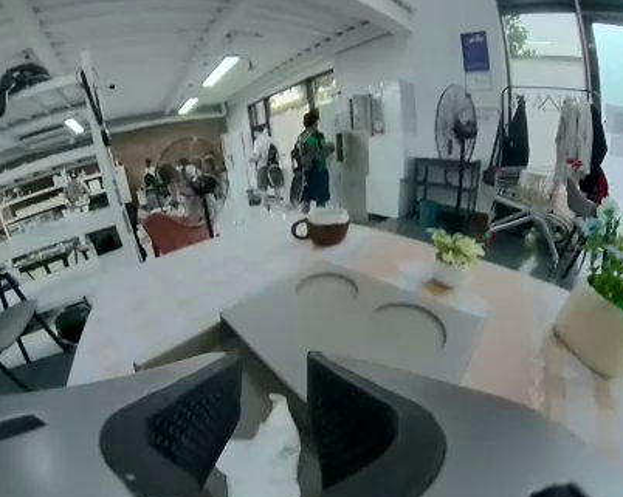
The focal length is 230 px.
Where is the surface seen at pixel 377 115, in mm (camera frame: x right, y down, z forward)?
(899, -1717, 2821)

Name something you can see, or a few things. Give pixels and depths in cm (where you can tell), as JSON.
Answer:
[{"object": "box", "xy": [374, 316], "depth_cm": 24.4}, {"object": "crumpled paper", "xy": [265, 471]}]

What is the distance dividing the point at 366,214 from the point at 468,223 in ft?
4.37

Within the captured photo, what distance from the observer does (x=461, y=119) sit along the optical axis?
1920 millimetres

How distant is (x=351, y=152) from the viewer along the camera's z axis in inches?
124.93

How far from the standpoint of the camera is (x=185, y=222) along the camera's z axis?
80.52 inches

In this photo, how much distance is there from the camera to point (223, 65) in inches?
106.06

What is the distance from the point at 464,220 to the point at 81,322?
370.8 centimetres

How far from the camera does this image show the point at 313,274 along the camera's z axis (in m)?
0.32

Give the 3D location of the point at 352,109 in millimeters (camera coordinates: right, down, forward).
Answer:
(581, -1812, 2829)

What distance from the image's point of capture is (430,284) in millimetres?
356

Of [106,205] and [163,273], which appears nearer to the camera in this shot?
[163,273]

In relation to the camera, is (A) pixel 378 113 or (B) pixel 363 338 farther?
(A) pixel 378 113

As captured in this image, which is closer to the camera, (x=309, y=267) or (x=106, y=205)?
(x=309, y=267)

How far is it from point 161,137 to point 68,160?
5178mm

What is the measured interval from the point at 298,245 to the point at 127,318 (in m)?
0.37

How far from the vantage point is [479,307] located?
29.7 centimetres

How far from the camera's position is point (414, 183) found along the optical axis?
9.497 ft
